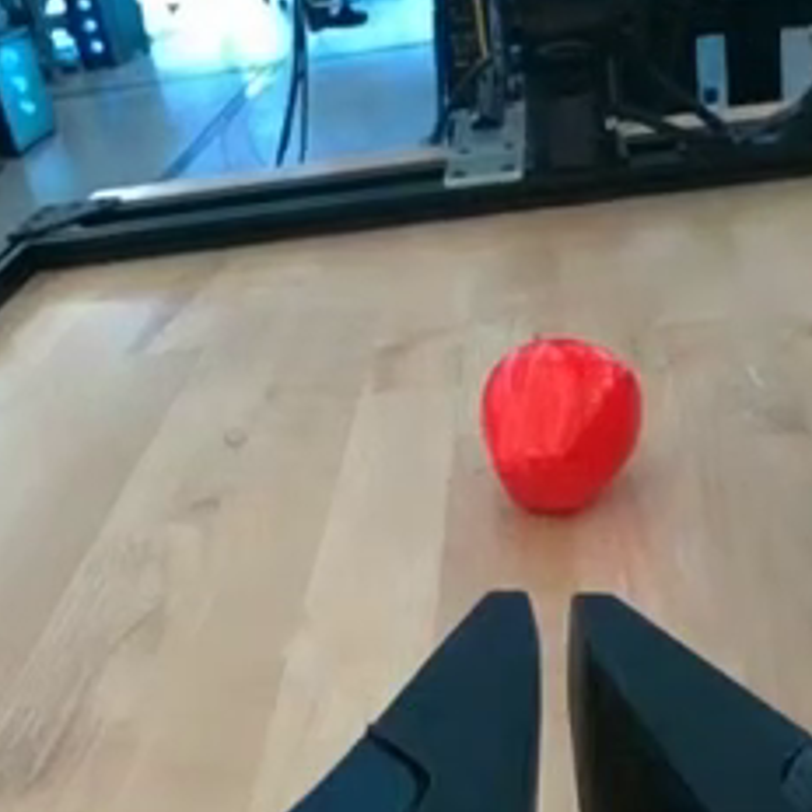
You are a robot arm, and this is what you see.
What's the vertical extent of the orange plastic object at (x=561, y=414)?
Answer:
about 5.1 cm
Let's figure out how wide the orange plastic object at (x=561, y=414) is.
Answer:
about 5.6 cm
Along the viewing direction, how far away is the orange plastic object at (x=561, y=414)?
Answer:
about 40.1 cm
